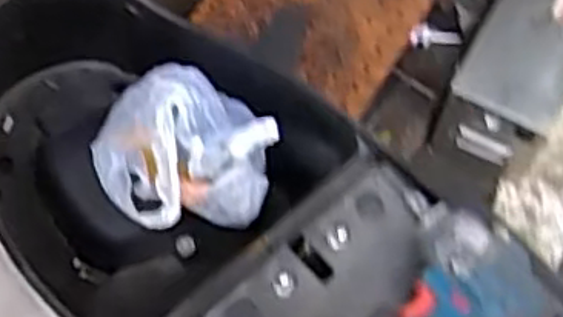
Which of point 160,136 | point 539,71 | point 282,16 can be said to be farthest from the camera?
point 282,16

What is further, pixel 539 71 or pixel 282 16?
pixel 282 16

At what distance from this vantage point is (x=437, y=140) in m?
1.546

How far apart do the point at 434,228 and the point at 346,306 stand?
0.291ft

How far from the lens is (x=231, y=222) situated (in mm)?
844

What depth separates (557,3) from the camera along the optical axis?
1539 mm

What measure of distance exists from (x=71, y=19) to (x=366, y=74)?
0.737 meters

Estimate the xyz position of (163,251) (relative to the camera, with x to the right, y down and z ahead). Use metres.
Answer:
(-0.119, 0.094, 0.882)

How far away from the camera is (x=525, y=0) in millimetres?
1627

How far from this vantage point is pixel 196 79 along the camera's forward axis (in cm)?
87.8

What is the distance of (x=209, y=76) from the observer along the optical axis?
88.9cm

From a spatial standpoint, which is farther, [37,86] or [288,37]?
[288,37]

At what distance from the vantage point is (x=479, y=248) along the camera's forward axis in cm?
62.1

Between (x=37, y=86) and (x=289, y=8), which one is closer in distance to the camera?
(x=37, y=86)

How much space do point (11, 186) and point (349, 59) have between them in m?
0.778

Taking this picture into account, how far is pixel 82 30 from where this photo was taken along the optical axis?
92.4 cm

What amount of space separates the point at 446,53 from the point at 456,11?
8.7 centimetres

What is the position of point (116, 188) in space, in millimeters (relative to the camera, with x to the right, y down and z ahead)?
(-159, 29, 844)

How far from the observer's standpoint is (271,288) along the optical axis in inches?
25.47

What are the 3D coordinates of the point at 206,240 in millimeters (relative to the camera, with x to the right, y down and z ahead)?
(-75, 83, 877)

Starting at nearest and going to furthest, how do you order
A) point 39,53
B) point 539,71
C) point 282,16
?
point 39,53 → point 539,71 → point 282,16

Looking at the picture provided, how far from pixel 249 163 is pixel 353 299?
24.3 centimetres

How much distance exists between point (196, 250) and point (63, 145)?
166 millimetres
